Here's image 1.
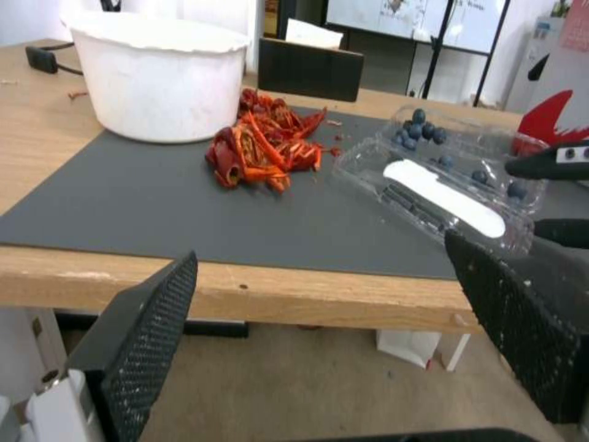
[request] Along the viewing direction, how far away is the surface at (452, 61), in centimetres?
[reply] 267.2 centimeters
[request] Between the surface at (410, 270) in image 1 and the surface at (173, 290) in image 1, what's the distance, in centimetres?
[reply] 21.1 centimeters
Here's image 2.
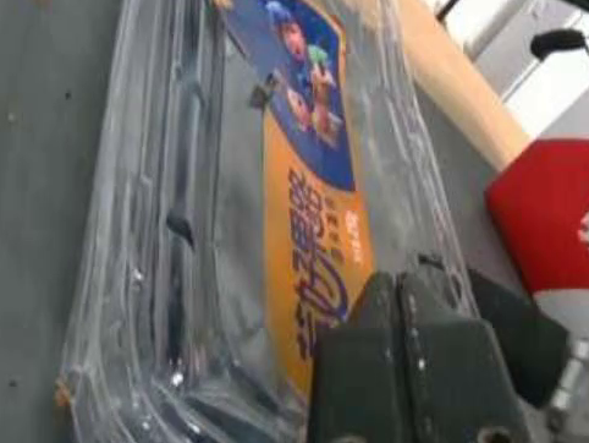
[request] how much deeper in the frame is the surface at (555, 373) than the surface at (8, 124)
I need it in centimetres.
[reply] 4.7 centimeters
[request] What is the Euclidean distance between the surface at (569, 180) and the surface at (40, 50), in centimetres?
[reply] 32.8 centimeters
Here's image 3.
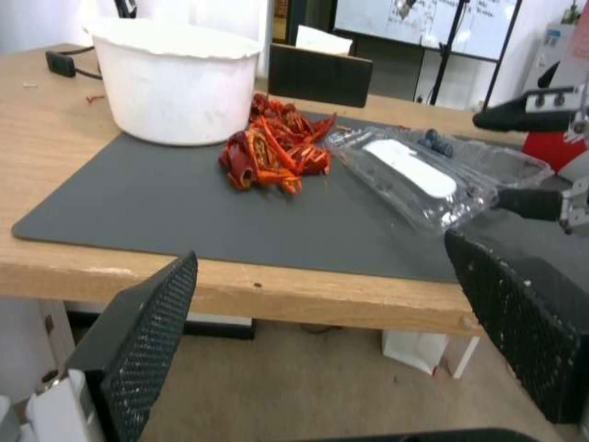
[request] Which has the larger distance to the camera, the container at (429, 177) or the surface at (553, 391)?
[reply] the container at (429, 177)
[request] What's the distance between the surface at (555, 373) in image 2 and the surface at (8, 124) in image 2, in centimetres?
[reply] 16.2 centimeters
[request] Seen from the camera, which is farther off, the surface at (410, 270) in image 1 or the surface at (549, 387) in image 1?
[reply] the surface at (410, 270) in image 1
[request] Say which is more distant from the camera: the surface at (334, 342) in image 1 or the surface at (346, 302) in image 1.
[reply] the surface at (334, 342) in image 1
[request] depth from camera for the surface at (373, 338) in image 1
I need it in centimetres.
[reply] 123.4 centimeters
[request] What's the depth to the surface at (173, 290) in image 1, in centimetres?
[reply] 10.0 centimeters
